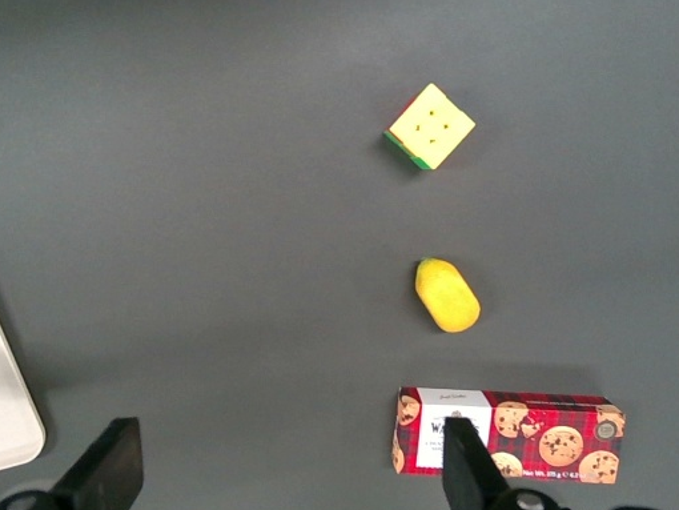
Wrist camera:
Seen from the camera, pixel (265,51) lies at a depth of 19.7 inches.
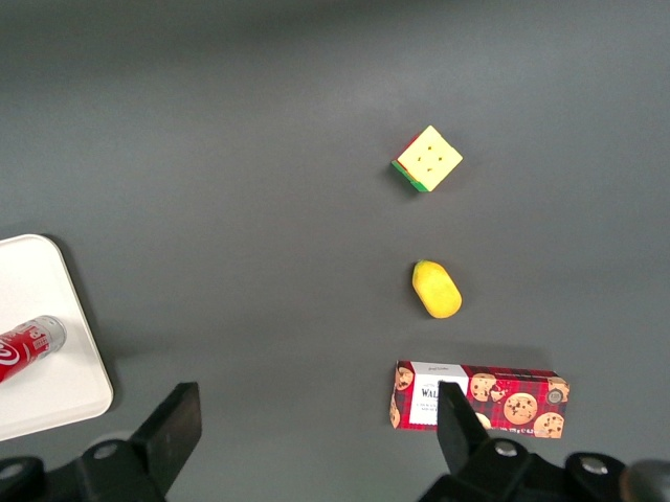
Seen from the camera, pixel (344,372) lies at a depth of 22.7 inches.
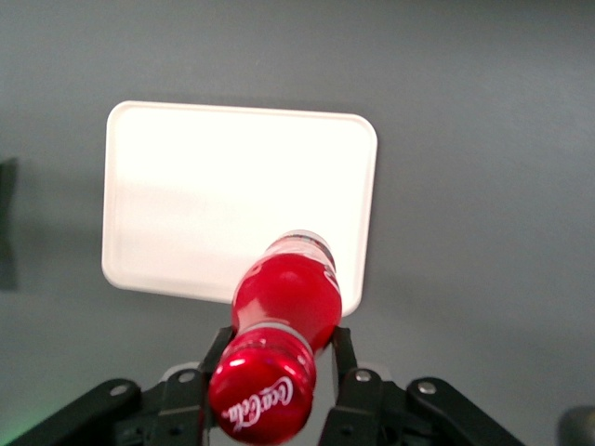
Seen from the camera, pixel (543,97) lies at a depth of 17.4 inches.
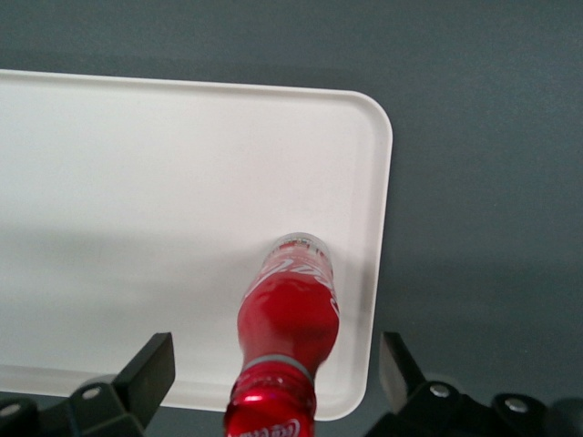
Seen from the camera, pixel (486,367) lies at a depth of 11.6 inches.
